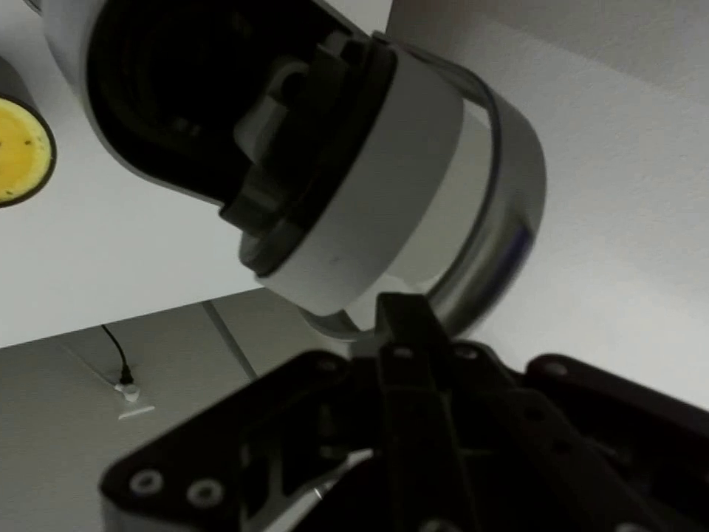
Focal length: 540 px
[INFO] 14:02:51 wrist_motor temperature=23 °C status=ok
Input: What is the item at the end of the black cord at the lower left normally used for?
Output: It is normally used to connect an electrical device to a power supply.
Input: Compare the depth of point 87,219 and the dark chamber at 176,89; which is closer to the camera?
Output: The dark chamber at 176,89
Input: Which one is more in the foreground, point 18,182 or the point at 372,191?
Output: The point at 372,191
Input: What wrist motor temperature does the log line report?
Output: The log line reports a wrist motor temperature of 23 °C.
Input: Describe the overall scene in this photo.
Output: A pale, rounded appliance-like object with a dark hollow interior and a shiny curved band sits on a white surface, seen at a tilted angle. Dark mechanical gripper parts fill the bottom of the view, and part of a round yellow item shows at the left edge. Below the white surface's edge, a plug with a black cord can be seen against a greyish background.
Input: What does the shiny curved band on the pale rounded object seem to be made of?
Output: Metal, or a metallic-looking finish
